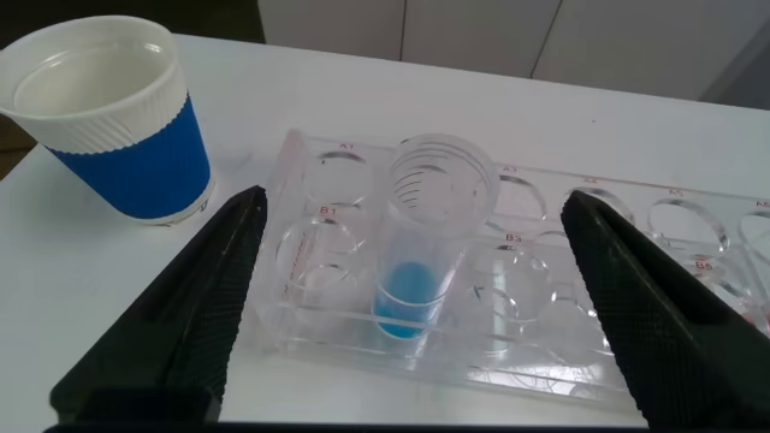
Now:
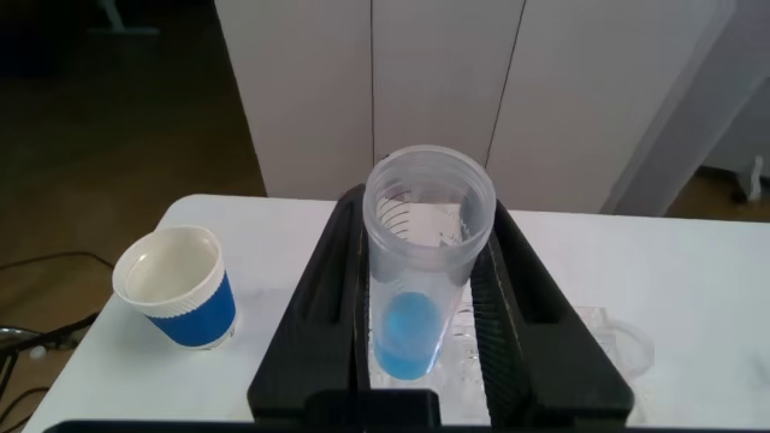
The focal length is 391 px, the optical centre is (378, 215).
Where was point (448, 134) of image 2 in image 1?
[486, 44]
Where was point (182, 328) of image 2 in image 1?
[117, 181]
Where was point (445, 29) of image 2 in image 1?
out of view
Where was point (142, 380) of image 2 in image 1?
[66, 257]
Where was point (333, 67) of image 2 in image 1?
out of view
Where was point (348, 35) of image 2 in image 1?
out of view
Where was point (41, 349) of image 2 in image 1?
hidden
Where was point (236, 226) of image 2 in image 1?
[221, 76]
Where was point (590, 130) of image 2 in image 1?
[662, 45]
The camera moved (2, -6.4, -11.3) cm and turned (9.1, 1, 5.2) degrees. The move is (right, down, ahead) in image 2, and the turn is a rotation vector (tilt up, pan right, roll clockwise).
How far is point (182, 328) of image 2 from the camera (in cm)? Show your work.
In image 1: (117, 181)
Lens distortion: small
Without the rotation = (117, 181) rotated by (-9.1, -1, -5.2) degrees = (107, 268)
Shift in x = 107 − 182 = -75 px
Pixels from centre = 107 − 378 = -271 px
Depth = (focal length × move right − pixels from centre × move ahead) / shift = (391 × 2 − (-271) × (-11.3)) / (-75) = (782 − 3062.3) / (-75) = -2280.3 / (-75) = 30.4 cm
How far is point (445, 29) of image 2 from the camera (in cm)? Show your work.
In image 1: out of view, so can't triangulate
Estimated depth ≈ 105.7 cm
